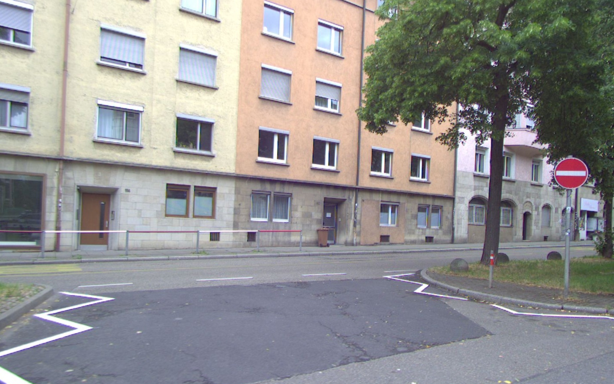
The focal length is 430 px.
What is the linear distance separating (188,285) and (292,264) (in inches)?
207

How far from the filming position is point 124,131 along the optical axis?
17.3 metres

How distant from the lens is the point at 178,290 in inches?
313

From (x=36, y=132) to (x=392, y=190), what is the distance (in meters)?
17.8

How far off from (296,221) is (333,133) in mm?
5007

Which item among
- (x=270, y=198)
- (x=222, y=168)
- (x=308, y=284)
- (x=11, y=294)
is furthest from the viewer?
(x=270, y=198)

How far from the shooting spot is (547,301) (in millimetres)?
8126

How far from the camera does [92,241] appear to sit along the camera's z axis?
1661 centimetres

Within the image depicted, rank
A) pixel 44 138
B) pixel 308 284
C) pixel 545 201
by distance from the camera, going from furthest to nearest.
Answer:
1. pixel 545 201
2. pixel 44 138
3. pixel 308 284

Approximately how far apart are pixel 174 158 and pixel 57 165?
4.42m

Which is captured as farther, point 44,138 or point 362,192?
point 362,192

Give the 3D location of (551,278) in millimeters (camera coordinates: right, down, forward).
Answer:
(5695, 1945, 10033)

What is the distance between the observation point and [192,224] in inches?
721

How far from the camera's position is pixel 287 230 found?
68.6 feet

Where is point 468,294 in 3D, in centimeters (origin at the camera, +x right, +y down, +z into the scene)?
(347, 212, 917)

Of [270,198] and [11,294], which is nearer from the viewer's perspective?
[11,294]

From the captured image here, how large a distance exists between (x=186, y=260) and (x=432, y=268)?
7790mm

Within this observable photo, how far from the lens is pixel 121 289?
783cm

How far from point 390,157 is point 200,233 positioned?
12.1 m

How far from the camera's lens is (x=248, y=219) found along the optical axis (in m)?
19.8

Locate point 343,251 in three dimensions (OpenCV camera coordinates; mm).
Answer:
(1647, 2592, 19133)

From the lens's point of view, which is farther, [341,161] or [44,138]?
[341,161]

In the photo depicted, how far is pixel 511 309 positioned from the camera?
751cm
